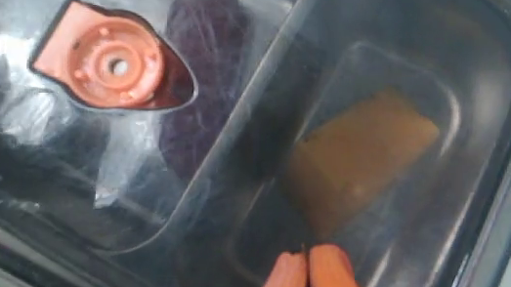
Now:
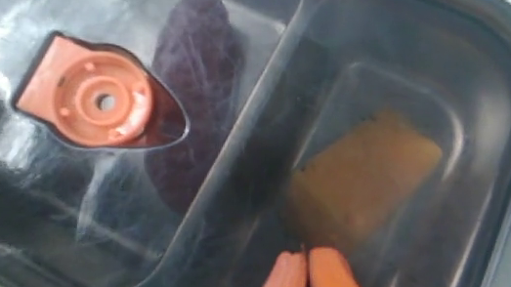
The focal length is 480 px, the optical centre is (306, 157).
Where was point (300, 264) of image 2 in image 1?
on the gripper
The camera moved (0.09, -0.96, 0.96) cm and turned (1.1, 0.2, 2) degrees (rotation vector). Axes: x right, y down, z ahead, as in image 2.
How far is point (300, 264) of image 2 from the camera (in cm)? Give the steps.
In image 1: it moves with the camera, so can't triangulate
Estimated depth ≈ 10.7 cm
